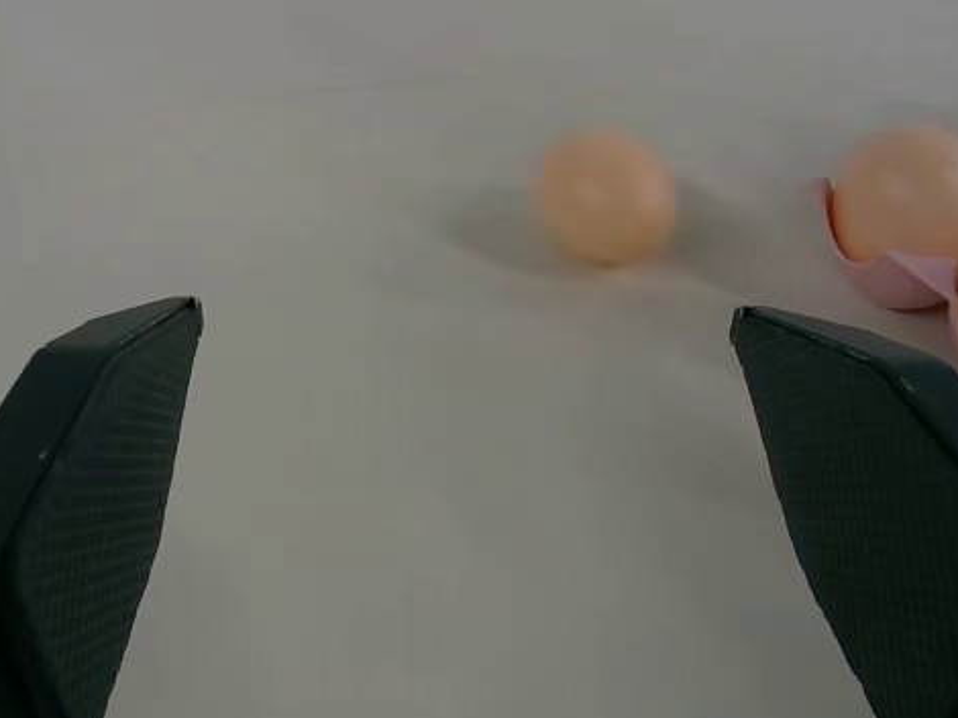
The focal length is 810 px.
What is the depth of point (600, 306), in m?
0.236
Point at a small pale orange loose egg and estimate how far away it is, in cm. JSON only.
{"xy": [604, 192], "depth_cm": 23.9}
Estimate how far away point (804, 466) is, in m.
0.086
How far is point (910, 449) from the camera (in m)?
0.069
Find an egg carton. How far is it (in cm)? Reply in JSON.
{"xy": [928, 272], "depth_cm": 22.2}
